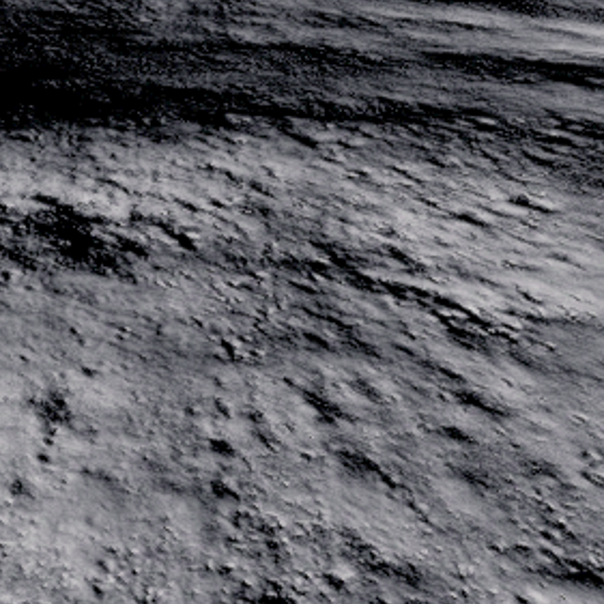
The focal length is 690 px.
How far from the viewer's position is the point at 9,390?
13339 mm

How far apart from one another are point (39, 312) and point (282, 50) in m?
39.3

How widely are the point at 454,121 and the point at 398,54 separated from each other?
18037 millimetres

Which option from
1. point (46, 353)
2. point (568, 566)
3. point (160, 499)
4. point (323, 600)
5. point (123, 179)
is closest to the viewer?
point (323, 600)

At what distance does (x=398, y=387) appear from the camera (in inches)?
542

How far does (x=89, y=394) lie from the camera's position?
43.5 feet

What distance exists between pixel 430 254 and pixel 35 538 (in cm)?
1348

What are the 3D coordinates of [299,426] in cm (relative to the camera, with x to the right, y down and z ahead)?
(-5, 216, 1250)

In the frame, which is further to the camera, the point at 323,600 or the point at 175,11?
the point at 175,11

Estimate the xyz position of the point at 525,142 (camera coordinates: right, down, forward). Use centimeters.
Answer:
(1045, -757, 3179)

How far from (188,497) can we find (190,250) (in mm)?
10432

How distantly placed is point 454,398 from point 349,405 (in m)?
2.07

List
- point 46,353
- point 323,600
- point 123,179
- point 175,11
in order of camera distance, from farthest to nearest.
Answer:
point 175,11, point 123,179, point 46,353, point 323,600

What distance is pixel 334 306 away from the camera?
666 inches

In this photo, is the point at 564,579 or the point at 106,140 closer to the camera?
the point at 564,579

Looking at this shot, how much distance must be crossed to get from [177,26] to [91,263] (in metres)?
43.6

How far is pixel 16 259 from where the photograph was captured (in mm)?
19477

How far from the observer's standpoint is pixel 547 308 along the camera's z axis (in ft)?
56.5

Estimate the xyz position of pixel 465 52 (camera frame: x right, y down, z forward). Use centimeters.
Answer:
(1251, -1931, 5143)

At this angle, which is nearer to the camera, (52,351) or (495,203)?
(52,351)

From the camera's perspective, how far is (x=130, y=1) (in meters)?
65.8

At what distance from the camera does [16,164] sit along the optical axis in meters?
29.3

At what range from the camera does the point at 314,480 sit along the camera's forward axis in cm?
1121
